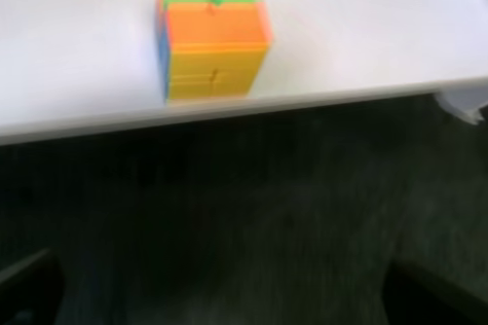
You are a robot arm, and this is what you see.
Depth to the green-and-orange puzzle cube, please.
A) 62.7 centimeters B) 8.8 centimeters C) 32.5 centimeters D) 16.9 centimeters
D)
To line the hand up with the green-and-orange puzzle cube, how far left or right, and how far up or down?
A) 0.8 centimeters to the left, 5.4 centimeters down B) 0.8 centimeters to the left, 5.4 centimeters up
B)
